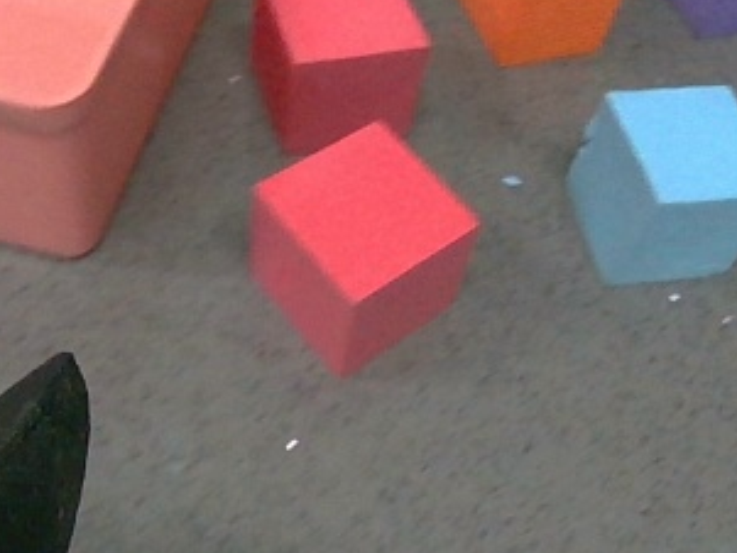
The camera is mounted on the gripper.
The surface at <559, 59> vs the surface at <104, 512>, which is nearer the lens?
surface at <104, 512>

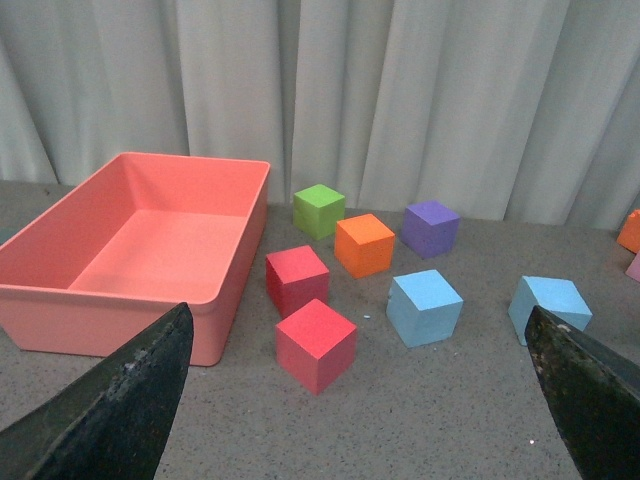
The surface at <344, 181> vs the surface at <560, 410>, which is nearer the lens?
surface at <560, 410>

